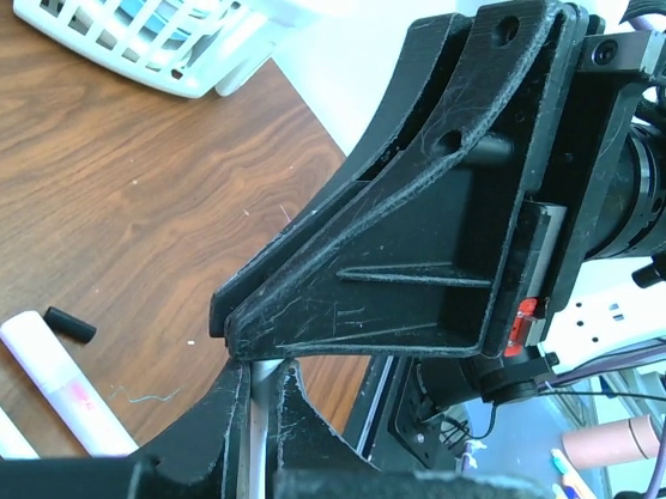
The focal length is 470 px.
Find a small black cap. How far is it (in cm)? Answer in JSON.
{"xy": [58, 320], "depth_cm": 27.9}
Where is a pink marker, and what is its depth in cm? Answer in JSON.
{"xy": [10, 443], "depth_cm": 23.6}
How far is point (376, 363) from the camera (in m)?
0.516
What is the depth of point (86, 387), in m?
0.268
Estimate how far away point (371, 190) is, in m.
0.132
